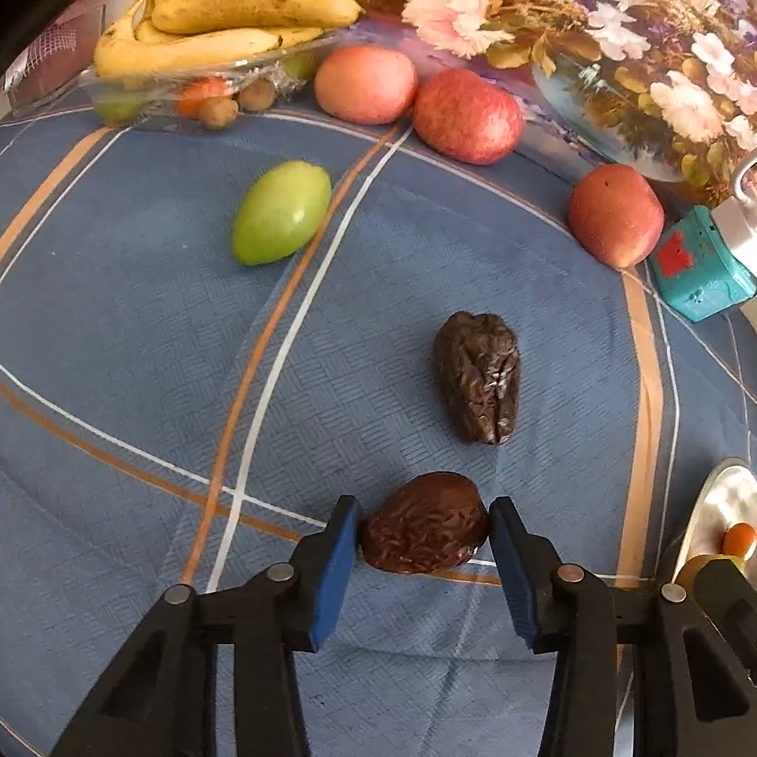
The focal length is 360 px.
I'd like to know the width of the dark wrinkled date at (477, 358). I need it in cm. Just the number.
3.4
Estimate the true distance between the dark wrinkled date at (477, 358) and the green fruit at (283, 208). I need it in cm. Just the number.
10.0
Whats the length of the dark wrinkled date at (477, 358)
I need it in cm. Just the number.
5.1
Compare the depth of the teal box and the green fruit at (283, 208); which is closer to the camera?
green fruit
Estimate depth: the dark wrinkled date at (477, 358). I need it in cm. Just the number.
13.6
